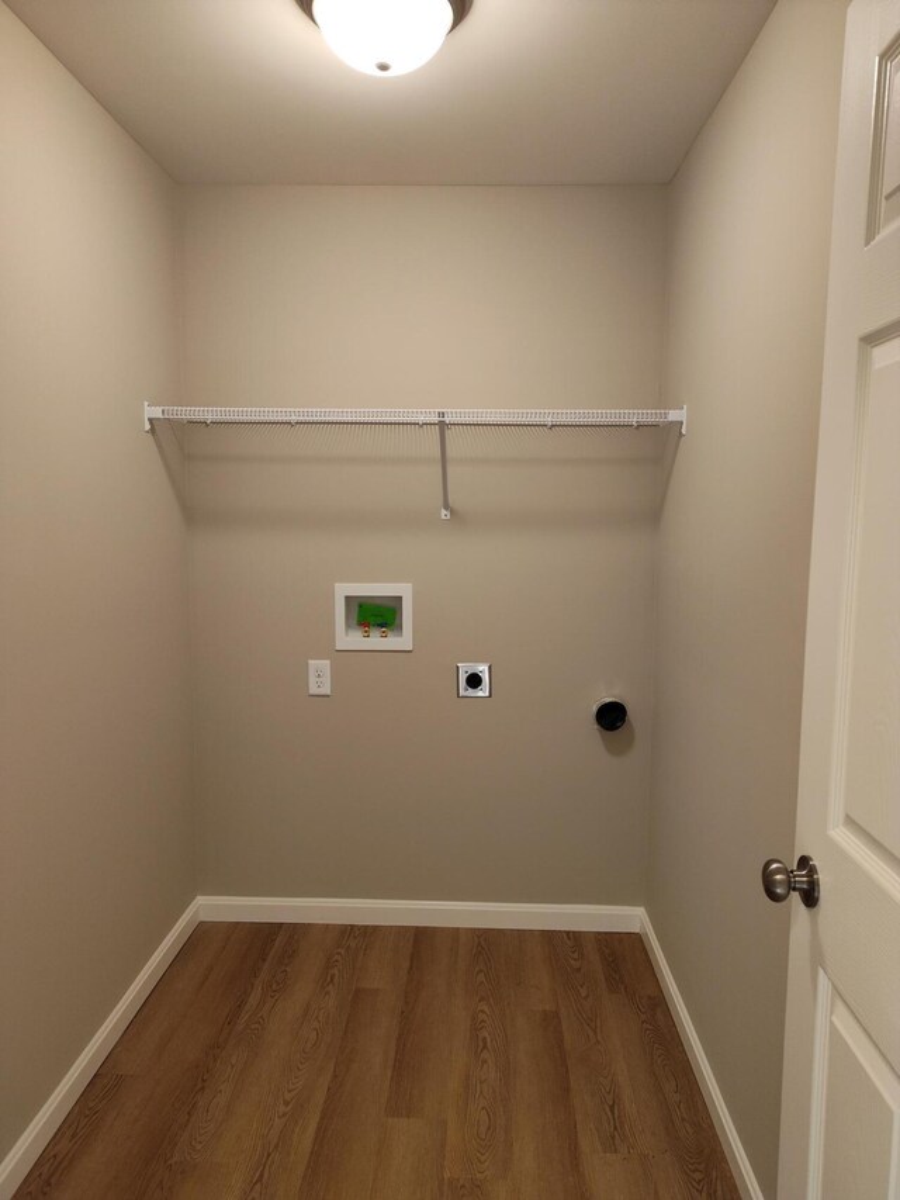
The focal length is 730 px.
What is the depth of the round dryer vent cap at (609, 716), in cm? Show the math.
Endpoints: (609, 698), (609, 734)
True size ~ 12.4 cm
Size in the image = 734 - 698 = 36 px
Depth = focal length * true size / size in the image = 730 * 12.4 / 36 = 251.4 cm
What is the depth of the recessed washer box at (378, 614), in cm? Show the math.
Endpoints: (334, 618), (412, 618)
True size ~ 27.7 cm
Size in the image = 412 - 334 = 78 px
Depth = focal length * true size / size in the image = 730 * 27.7 / 78 = 259.2 cm
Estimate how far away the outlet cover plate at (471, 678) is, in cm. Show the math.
Endpoints: (473, 663), (473, 698)
True size ~ 12.7 cm
Size in the image = 698 - 663 = 35 px
Depth = focal length * true size / size in the image = 730 * 12.7 / 35 = 264.9 cm
